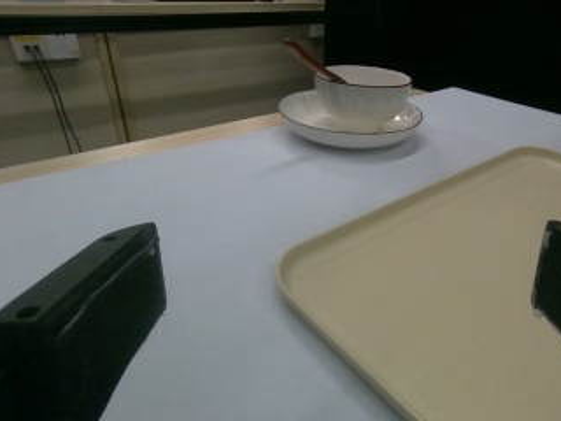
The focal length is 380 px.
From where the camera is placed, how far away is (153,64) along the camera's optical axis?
1.476 metres

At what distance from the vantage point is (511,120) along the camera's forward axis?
0.540 meters

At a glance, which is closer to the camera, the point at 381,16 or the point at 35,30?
the point at 35,30

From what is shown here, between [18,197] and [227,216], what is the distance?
0.180 m

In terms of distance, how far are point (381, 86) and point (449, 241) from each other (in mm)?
197

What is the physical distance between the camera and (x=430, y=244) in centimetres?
27.3

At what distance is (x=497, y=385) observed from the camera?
0.177 m

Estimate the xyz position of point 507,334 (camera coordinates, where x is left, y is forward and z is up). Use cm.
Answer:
(-12.8, 20.3, -7.0)

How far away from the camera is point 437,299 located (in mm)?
227

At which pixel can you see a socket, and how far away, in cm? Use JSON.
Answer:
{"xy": [46, 46], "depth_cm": 121.6}

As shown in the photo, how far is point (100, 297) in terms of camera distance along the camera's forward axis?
67mm

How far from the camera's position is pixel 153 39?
143.9 cm

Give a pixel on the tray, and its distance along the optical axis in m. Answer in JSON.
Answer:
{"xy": [482, 271], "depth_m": 0.249}

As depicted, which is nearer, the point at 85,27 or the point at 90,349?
the point at 90,349

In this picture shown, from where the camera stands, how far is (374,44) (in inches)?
58.89

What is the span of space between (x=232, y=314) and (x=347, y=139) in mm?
245

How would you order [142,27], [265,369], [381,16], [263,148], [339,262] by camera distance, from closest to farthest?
1. [265,369]
2. [339,262]
3. [263,148]
4. [142,27]
5. [381,16]

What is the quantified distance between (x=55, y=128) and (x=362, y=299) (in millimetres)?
1411

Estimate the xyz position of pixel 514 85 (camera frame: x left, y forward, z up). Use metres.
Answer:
(-0.776, 1.195, 0.416)
